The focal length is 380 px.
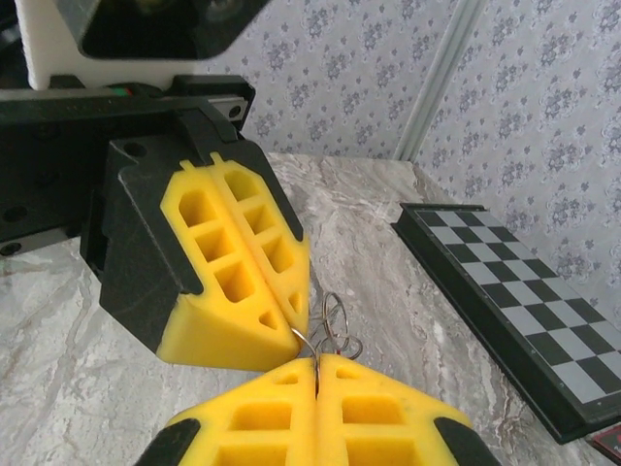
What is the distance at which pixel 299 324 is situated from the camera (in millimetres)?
113

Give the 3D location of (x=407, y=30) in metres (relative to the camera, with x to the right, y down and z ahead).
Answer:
(0.183, -0.390, 0.723)

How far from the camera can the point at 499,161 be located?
699 mm

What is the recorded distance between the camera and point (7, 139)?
0.087 metres

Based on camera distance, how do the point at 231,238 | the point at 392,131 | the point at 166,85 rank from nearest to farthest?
1. the point at 231,238
2. the point at 166,85
3. the point at 392,131

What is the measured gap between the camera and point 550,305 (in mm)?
481

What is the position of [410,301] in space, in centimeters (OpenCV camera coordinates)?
(12.6, 8.6, 48.1)

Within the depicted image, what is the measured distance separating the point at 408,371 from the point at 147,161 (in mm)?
363

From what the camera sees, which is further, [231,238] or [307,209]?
[307,209]

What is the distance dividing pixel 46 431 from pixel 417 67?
2.680 ft

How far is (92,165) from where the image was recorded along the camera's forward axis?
110 mm

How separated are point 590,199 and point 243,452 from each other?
0.668 meters

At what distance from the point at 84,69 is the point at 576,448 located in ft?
1.615

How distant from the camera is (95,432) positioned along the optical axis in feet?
0.905

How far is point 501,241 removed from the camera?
0.586 meters

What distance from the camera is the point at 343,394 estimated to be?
0.235ft

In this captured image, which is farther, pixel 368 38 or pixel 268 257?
pixel 368 38

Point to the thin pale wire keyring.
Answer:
(337, 342)
